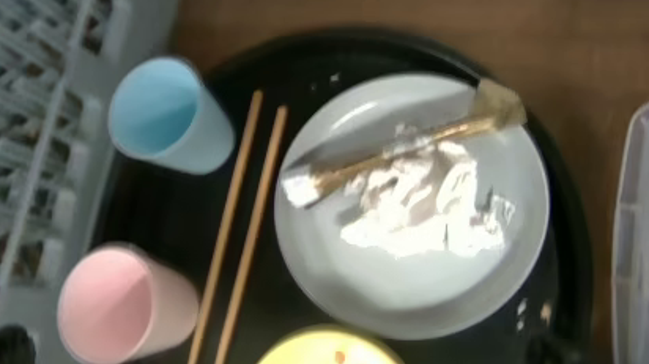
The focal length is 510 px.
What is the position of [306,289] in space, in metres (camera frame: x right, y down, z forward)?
(-0.014, 0.077, 0.372)

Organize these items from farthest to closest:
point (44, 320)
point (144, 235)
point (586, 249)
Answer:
point (144, 235) > point (44, 320) > point (586, 249)

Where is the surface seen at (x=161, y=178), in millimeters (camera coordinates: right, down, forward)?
(-146, -3, 445)

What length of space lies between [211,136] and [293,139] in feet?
0.234

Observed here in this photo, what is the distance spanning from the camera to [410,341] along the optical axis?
0.363 metres

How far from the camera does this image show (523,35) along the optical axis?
0.402 m

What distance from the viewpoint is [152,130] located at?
0.391 m

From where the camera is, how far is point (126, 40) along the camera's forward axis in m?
0.434

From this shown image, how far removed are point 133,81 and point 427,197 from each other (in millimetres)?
238

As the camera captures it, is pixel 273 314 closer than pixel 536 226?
No

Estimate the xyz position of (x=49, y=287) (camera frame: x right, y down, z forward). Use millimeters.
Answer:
(-212, 82, 377)

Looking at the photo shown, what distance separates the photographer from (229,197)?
1.381ft

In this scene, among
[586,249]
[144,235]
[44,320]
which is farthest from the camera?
[144,235]

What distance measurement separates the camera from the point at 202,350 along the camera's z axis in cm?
39.7

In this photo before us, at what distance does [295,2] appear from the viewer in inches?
18.28

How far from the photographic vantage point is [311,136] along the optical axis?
1.324 feet

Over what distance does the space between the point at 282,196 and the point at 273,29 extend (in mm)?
166

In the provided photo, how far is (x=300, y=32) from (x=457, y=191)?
185mm

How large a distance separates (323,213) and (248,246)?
66 millimetres

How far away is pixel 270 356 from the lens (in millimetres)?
335

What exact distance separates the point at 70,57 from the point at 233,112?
0.462 feet

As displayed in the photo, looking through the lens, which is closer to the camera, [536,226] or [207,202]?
[536,226]
